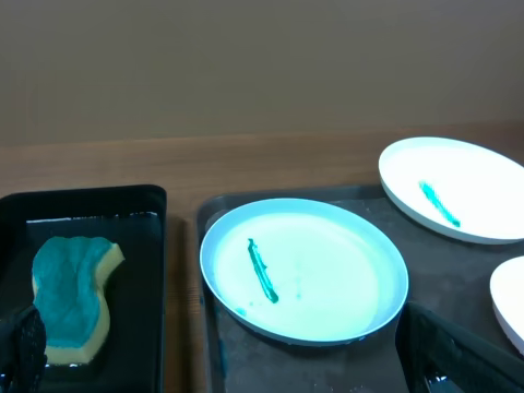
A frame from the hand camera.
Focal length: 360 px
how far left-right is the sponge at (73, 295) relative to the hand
Left 11.7 centimetres.
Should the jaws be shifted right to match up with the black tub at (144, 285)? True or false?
False.
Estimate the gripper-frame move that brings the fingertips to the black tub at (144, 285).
Left 7.1 centimetres, down 14.4 centimetres and forward 18.7 centimetres.
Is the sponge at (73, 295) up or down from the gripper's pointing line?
Down.
